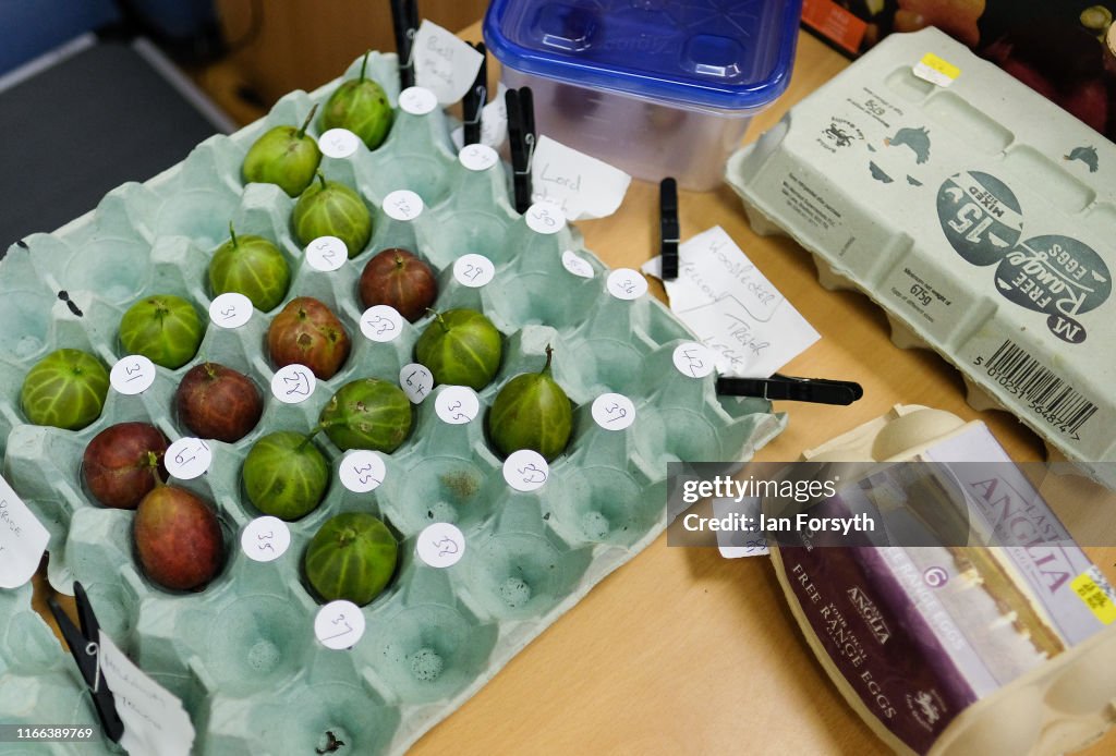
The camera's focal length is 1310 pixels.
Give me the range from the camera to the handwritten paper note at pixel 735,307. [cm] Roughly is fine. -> 67 cm.
